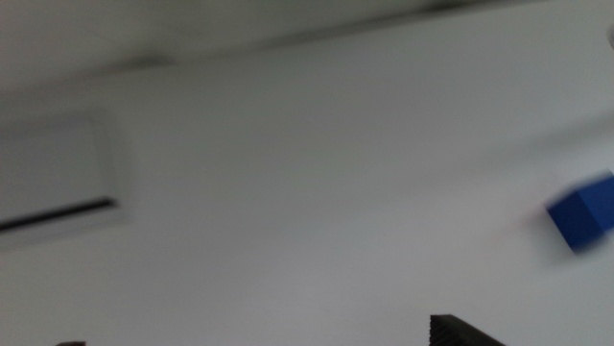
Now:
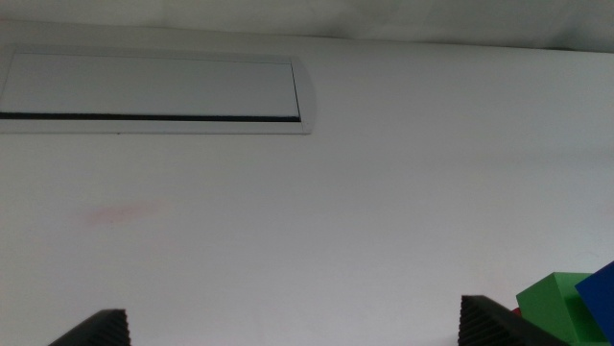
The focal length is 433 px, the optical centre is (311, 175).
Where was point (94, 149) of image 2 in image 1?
out of view
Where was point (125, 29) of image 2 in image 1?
out of view
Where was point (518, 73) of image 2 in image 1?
[424, 75]
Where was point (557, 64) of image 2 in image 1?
[474, 51]
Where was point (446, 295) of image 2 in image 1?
out of view
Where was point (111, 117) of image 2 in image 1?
out of view
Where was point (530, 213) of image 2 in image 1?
[422, 264]
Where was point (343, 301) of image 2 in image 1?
out of view
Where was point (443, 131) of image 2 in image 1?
[330, 175]
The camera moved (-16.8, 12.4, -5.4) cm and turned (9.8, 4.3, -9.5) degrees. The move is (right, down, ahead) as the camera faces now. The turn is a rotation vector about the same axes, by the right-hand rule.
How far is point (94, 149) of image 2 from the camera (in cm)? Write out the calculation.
Same point in image 1: out of view, so can't triangulate
Depth by eye ≈ 40.5 cm
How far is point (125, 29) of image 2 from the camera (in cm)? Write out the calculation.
Same point in image 1: out of view, so can't triangulate
Depth by eye ≈ 49.7 cm
